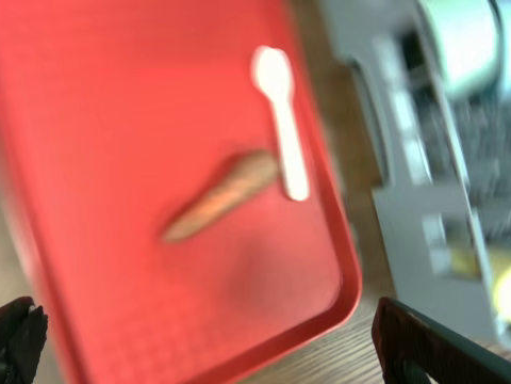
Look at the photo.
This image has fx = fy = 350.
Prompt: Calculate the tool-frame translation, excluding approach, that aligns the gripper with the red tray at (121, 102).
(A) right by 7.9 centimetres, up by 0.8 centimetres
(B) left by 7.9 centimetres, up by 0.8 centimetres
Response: B

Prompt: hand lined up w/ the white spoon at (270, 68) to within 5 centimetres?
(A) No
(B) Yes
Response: A

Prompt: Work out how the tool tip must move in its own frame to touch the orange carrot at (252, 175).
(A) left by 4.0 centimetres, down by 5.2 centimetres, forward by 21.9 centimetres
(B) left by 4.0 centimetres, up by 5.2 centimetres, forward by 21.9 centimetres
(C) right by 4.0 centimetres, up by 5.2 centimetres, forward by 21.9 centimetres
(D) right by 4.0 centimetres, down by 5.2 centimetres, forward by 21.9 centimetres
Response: D

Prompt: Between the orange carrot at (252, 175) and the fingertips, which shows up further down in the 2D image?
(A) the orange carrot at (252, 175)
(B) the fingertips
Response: B

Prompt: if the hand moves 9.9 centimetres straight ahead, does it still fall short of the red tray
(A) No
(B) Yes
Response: B

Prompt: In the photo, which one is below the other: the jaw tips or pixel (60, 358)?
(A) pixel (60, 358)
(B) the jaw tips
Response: A

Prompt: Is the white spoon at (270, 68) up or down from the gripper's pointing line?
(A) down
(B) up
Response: B

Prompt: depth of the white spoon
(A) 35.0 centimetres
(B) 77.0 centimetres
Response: A

